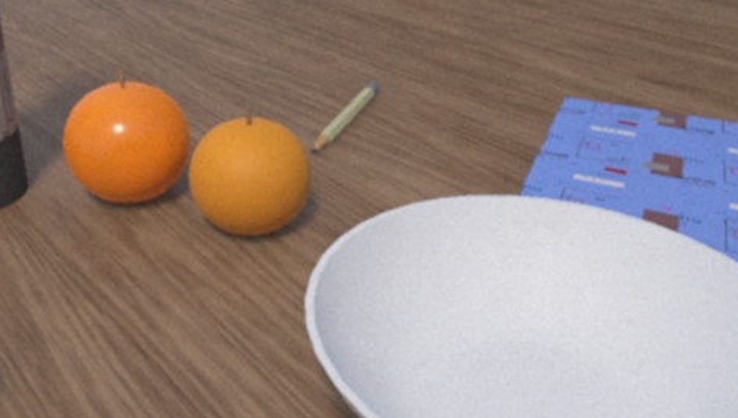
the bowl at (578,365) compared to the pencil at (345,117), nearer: the bowl
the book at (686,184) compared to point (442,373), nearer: point (442,373)
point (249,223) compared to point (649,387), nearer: point (649,387)
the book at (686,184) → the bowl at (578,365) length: 17.6 cm
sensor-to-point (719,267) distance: 31.7 cm
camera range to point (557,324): 33.9 cm
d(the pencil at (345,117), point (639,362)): 26.8 cm
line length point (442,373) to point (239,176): 13.2 cm
